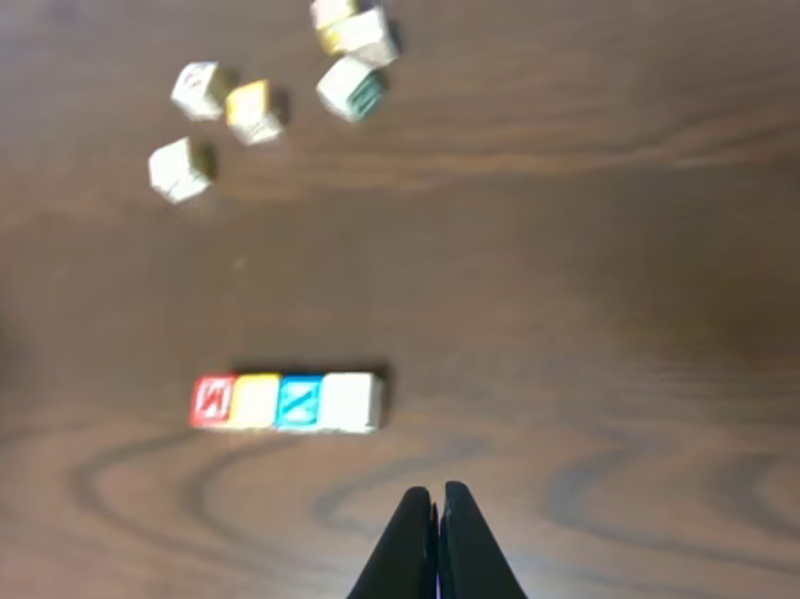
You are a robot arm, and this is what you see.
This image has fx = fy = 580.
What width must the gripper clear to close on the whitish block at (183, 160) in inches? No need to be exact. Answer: 2 in
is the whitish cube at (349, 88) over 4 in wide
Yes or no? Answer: No
